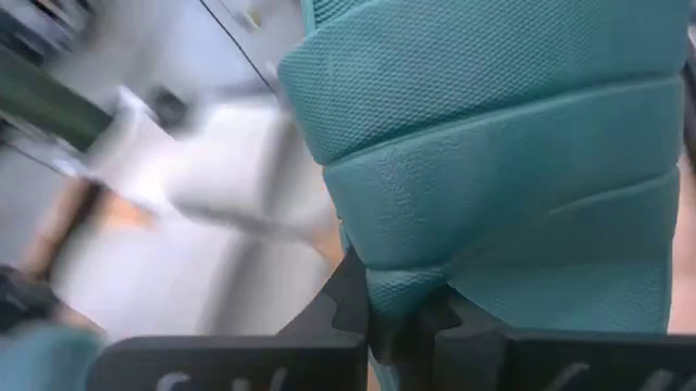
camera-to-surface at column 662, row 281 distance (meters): 0.09
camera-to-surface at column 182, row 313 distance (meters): 0.22
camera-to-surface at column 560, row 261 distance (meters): 0.09
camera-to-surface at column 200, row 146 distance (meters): 0.27
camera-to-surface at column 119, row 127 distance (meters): 0.50
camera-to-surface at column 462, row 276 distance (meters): 0.09
